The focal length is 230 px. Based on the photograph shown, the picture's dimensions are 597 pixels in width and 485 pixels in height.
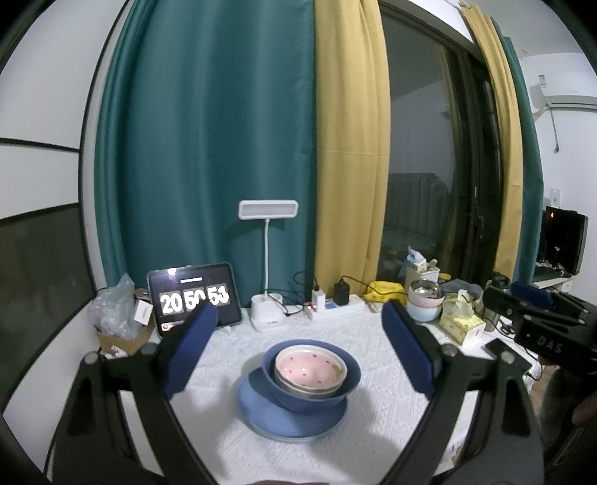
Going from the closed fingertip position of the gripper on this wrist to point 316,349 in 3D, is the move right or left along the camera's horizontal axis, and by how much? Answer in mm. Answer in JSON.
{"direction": "right", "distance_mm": 39}

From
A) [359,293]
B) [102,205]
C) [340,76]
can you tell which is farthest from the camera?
[359,293]

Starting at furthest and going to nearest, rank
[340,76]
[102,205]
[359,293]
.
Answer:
[359,293]
[340,76]
[102,205]

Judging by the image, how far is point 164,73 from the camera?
43.8 centimetres

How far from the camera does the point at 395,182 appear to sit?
1.066m

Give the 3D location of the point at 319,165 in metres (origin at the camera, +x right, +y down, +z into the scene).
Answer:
(0.066, -0.214, 0.623)

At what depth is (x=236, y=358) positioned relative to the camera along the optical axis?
0.468 meters

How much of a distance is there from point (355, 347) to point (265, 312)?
263mm

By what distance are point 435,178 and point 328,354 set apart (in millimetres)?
1234

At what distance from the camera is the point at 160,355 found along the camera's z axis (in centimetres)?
6.6

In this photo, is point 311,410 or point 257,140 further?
point 257,140

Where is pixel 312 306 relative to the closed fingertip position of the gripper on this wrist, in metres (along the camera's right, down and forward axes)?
(0.050, 0.162, 0.540)

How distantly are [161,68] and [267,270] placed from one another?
0.687 metres

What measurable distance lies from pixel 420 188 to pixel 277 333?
106.9 cm

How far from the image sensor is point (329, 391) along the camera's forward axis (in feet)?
0.956

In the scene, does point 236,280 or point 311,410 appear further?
point 236,280

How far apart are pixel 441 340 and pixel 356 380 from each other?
352 millimetres

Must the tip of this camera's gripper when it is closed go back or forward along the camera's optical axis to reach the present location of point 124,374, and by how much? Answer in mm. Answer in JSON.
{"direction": "back", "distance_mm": 77}

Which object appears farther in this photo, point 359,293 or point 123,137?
point 359,293

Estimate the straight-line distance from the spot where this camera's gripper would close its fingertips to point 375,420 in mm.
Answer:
354

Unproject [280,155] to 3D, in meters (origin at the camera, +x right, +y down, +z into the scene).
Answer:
(-0.044, -0.242, 0.616)

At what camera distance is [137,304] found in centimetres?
42.0

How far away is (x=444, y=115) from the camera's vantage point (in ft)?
3.484

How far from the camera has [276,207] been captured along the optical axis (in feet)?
1.872

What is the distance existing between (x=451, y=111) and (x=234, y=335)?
168.1 cm

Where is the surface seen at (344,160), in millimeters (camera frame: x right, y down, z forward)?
(131, -218, 590)

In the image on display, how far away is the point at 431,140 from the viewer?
1075 mm
